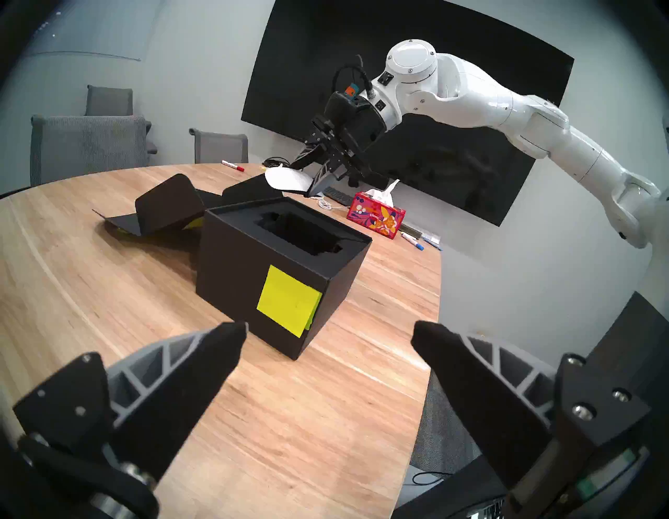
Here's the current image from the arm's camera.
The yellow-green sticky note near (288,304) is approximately 83 mm in width.
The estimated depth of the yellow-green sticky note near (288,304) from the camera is 354 mm.
